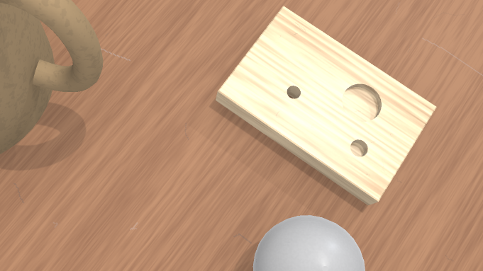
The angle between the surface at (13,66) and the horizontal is 88°.
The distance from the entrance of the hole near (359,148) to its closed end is 0.4 cm.
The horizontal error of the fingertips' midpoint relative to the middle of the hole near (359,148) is 9.4 cm.
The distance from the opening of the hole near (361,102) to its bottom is 0.3 cm.
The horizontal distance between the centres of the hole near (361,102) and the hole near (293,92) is 2.9 cm.
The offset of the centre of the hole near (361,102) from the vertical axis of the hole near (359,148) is 2.0 cm.
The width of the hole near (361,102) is 1.7 cm.
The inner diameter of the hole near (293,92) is 0.6 cm.
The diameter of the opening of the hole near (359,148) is 0.7 cm.
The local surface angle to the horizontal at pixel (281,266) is 40°.
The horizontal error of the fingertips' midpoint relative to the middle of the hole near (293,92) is 9.7 cm.
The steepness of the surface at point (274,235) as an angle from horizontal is 66°.
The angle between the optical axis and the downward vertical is 19°.
